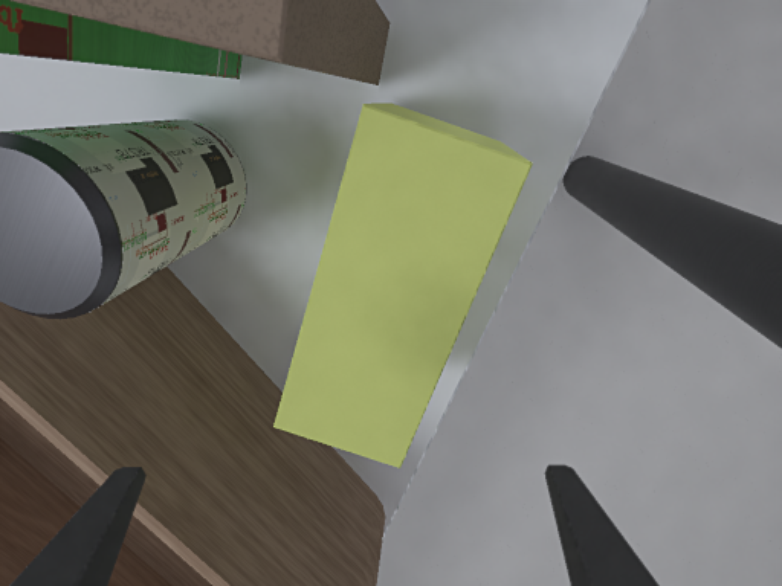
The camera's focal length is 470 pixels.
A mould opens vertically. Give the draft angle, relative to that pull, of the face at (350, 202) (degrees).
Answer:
90
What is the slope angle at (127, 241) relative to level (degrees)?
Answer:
89
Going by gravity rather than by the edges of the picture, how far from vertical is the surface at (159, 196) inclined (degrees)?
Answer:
0
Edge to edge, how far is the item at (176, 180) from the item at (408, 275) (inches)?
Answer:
2.5
